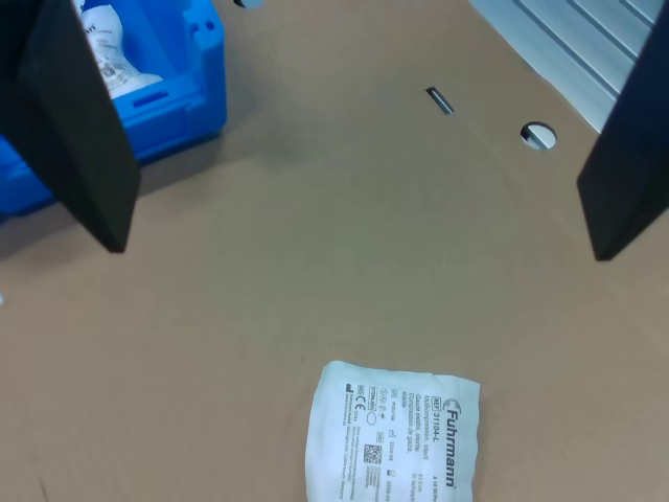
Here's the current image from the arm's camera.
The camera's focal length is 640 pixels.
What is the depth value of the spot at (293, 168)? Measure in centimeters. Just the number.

43.0

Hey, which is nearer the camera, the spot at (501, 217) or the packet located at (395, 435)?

packet located at (395, 435)

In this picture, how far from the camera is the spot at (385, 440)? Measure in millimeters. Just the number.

308

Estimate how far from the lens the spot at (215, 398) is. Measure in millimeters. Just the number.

346

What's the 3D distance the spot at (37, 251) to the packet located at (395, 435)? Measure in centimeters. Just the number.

23.8

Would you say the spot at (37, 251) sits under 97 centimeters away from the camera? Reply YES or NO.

YES

